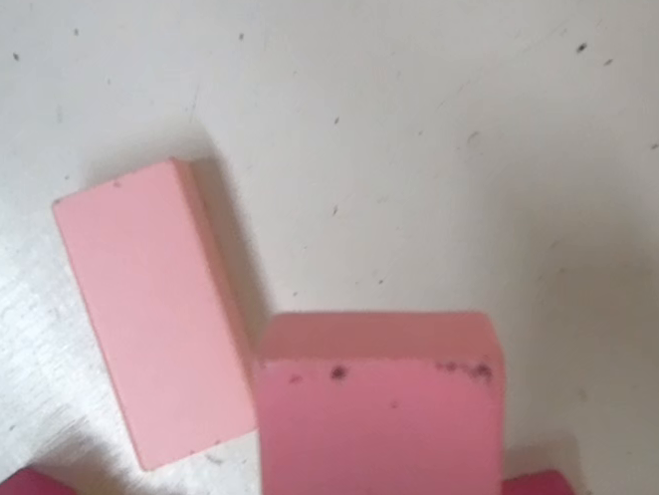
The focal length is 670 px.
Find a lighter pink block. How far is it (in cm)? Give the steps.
Location: (154, 309)
Edge pixels: (116, 177), (210, 447)
Apparent span = sqrt((210 - 116)^2 + (447 - 177)^2) = 286 px
Physical span ≈ 6.0 cm
Depth = focal length * physical span / apparent span = 670 * 6.0 / 286 = 14.1 cm
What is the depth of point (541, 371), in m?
0.168
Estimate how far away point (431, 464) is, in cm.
7.9
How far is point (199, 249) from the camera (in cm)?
14.9
